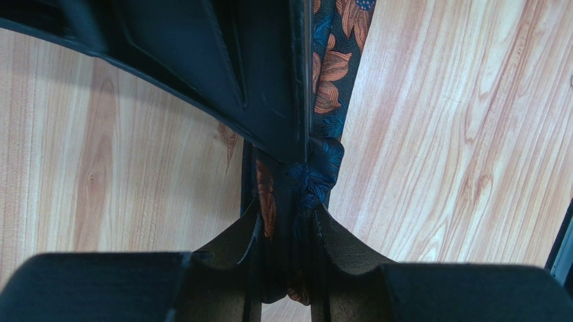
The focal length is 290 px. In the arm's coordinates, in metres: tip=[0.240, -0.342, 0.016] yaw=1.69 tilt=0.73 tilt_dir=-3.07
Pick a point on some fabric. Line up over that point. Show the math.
Fabric: at (291, 187)
Spot straight below the gripper: (289, 200)
Error right in the picture ≈ 0.000 m
Error up in the picture ≈ 0.014 m
Picture right, in the arm's axes = (cos(yaw), sin(yaw)) = (cos(1.69), sin(1.69)) = (-0.119, 0.993)
Picture up, in the arm's axes = (-sin(yaw), cos(yaw)) = (-0.993, -0.119)
Move = error right × picture right + error up × picture up = 0.000 × (-0.119, 0.993) + 0.014 × (-0.993, -0.119) = (-0.014, -0.002) m
Target = tip + move = (0.240, -0.342) + (-0.014, -0.002) = (0.226, -0.344) m
Distance to move = √((-0.014)² + (-0.002)²) = 0.014 m
Already lined up (within 0.02 m)? 0.014 < 0.02, so yes
